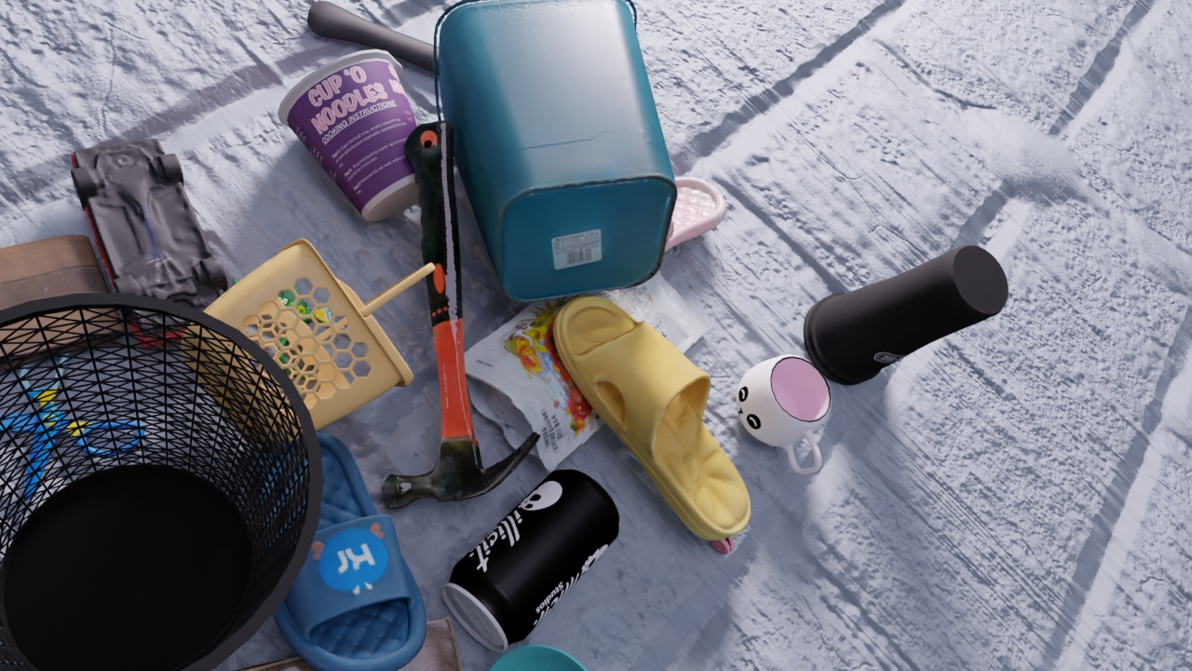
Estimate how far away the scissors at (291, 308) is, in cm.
76.2
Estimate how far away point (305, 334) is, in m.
0.589
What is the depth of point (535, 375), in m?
0.809
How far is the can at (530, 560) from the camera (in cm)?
70.9
